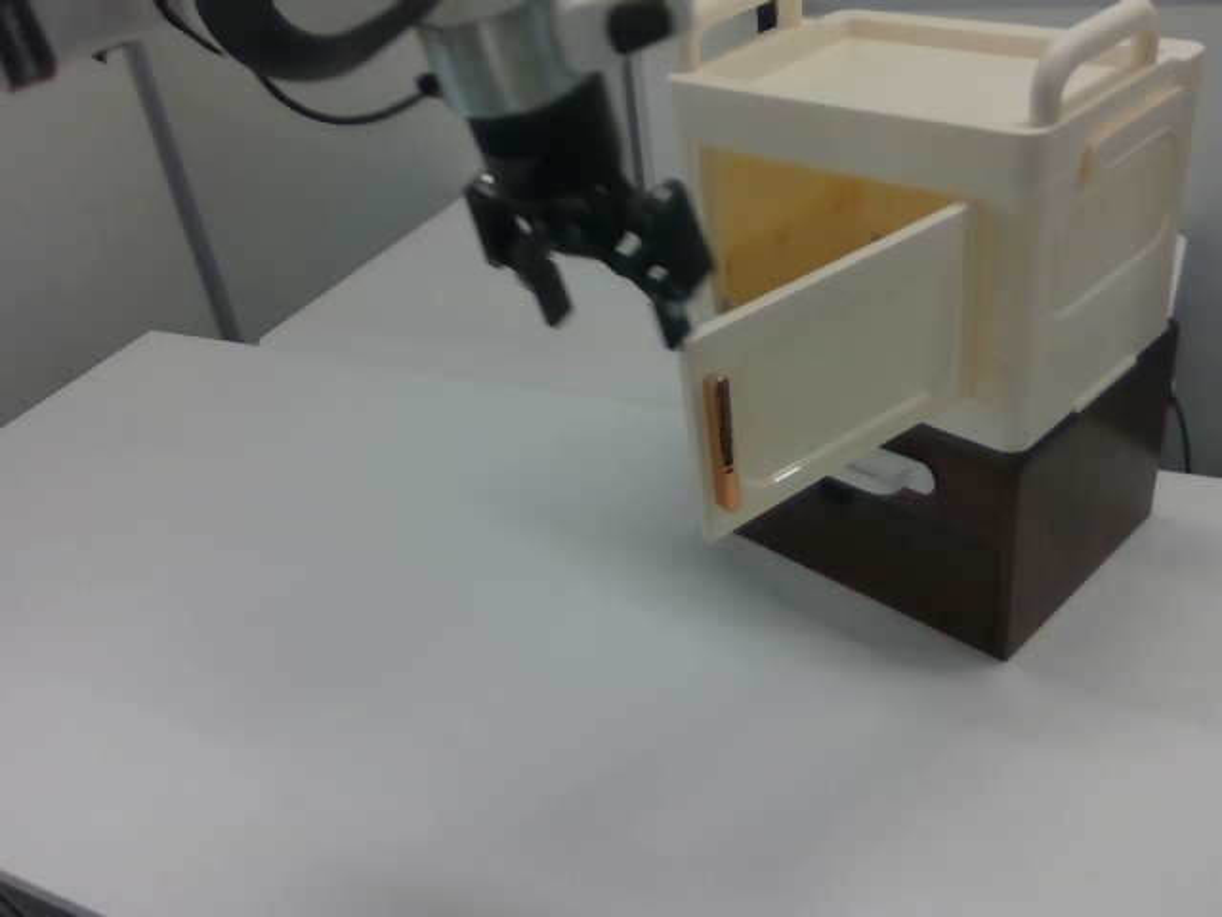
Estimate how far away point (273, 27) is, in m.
0.467
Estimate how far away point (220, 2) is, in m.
0.461
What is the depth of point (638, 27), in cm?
55.2
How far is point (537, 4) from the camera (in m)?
0.528
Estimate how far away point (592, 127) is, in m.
0.584
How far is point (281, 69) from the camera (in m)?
0.488
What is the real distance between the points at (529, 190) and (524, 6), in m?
0.096
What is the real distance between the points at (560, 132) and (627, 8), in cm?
6.7
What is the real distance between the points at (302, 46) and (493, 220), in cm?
21.2
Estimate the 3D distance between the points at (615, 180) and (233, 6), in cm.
21.3
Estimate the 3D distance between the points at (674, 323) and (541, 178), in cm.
11.8
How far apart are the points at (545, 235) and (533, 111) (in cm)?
7.7
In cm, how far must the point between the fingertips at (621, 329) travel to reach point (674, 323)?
5.3
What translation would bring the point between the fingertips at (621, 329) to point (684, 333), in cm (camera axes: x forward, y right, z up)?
-4.3, 3.5, -0.7
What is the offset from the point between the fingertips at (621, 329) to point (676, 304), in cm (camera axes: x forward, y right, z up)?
-5.8, 3.0, 0.7
